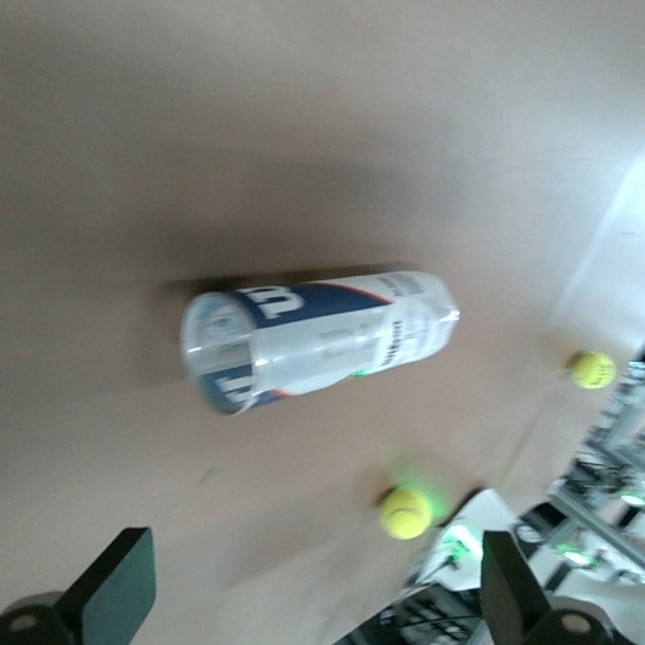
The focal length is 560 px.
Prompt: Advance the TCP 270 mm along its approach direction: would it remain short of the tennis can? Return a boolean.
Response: False

